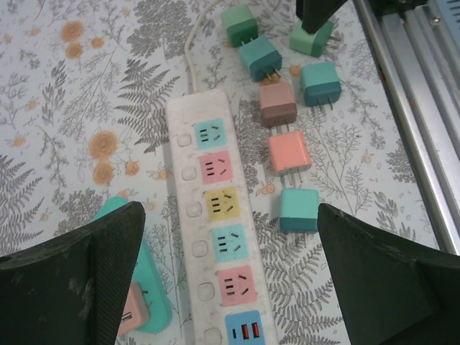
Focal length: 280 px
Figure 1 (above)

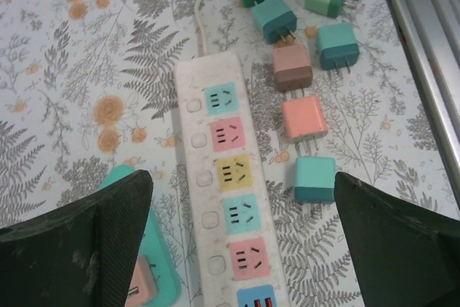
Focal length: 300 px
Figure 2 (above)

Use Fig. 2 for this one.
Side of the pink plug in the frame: left.
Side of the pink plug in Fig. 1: left.
